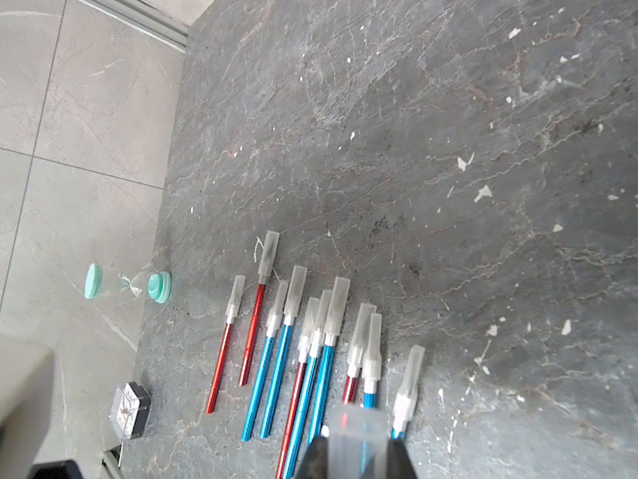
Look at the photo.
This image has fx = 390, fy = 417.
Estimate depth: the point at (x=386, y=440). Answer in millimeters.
Depth: 90 millimetres.
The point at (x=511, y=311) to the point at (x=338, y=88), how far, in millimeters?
Roughly 234 millimetres.
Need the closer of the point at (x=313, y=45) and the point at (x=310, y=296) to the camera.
The point at (x=310, y=296) is in front.
